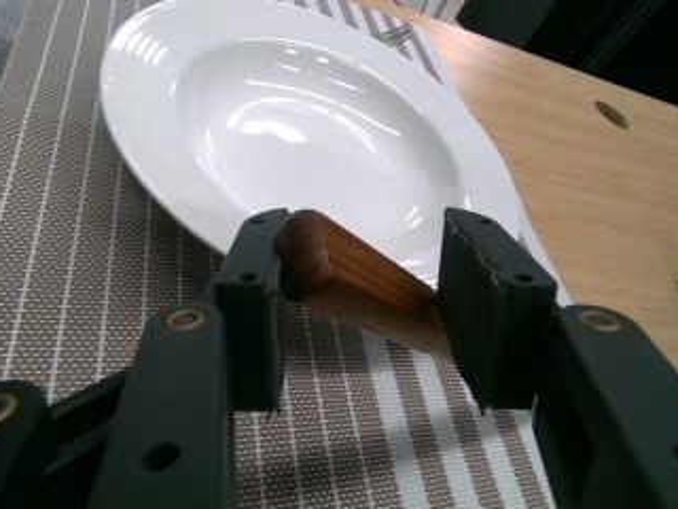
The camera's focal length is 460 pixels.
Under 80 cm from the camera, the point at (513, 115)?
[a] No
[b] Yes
[b]
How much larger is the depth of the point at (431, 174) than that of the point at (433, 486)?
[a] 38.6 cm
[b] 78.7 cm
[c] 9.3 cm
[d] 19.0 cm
[c]
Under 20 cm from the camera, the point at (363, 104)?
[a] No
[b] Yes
[a]
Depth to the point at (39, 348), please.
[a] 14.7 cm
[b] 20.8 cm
[a]
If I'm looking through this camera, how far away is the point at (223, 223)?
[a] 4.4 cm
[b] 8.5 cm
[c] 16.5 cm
[c]
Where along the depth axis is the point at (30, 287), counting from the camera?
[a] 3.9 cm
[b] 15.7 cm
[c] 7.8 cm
[b]
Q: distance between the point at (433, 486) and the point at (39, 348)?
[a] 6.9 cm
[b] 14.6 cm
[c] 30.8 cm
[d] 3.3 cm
[b]
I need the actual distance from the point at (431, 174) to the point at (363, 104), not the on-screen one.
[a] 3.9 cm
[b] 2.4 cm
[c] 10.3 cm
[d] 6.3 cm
[d]
